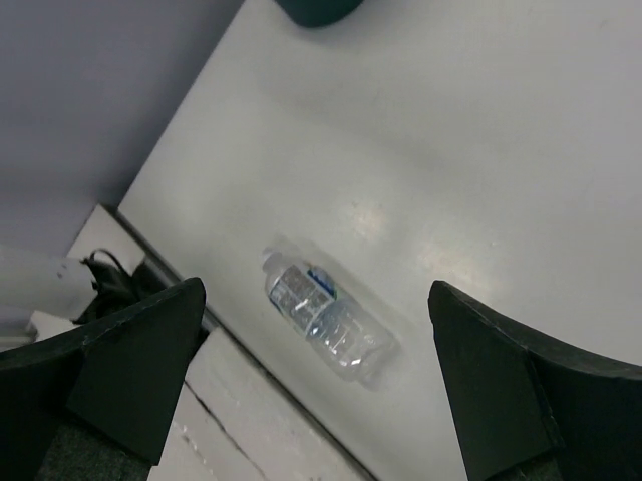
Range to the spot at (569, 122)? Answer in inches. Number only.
16.1
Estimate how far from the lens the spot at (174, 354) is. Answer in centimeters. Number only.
12.3
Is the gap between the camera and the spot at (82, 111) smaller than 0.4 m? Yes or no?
No
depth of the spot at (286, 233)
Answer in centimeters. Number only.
54.7
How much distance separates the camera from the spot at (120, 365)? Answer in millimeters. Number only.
93
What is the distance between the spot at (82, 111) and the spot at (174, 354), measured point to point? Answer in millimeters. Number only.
700
